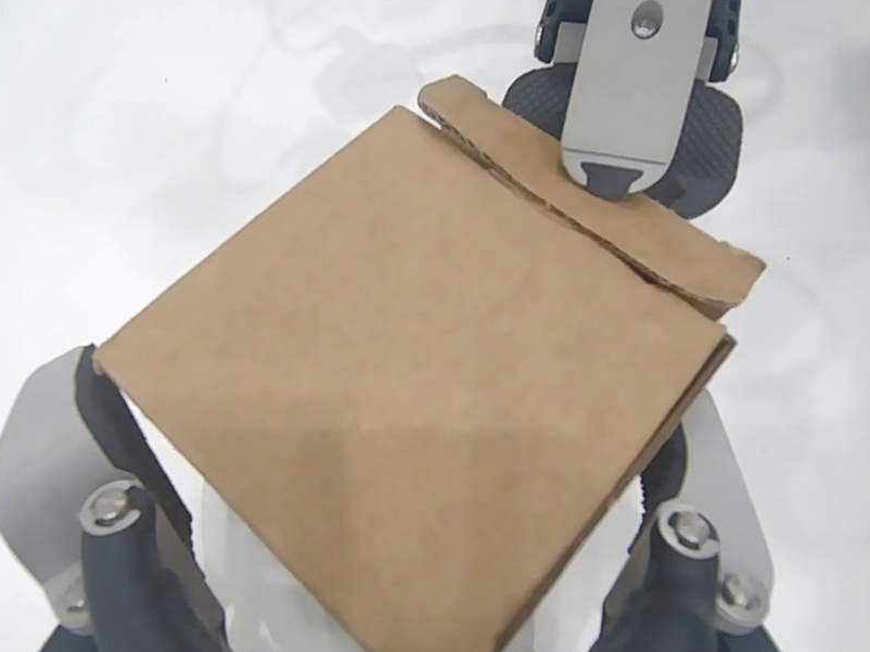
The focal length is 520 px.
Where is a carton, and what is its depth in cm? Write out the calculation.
Pixel: (400, 305)
Edges: (303, 179), (610, 505)
Apparent size = √((610 − 303)² + (505 − 179)²) = 448 px
Real size ≈ 8.4 cm
Distance from the camera = focal length × real size ÷ apparent size = 520 × 8.4 ÷ 448 = 9.8 cm
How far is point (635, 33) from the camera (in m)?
0.091
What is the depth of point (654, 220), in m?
0.102
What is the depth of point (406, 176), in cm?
10.6
